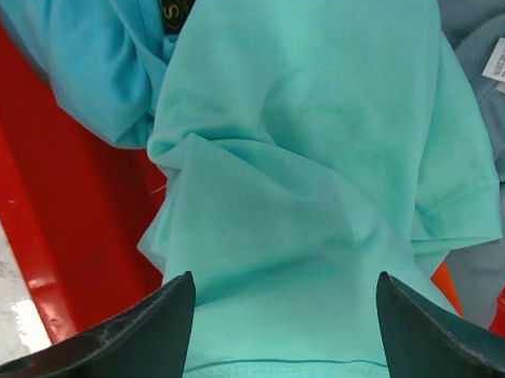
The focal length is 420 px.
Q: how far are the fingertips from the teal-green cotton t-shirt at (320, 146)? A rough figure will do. approx. 3 in
